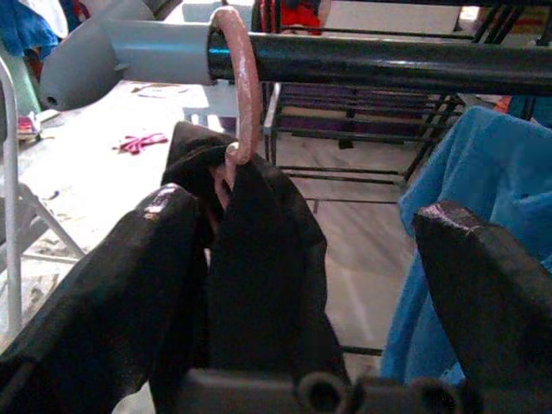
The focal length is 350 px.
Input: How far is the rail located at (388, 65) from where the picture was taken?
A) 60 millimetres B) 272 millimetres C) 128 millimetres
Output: C
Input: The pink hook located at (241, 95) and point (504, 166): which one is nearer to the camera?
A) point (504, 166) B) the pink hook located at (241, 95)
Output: B
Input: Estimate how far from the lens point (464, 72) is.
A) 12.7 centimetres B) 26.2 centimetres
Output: A
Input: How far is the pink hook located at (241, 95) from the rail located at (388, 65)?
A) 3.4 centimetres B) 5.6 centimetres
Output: B
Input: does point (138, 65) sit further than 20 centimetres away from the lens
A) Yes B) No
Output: B
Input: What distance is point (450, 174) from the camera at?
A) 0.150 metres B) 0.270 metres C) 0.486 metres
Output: B
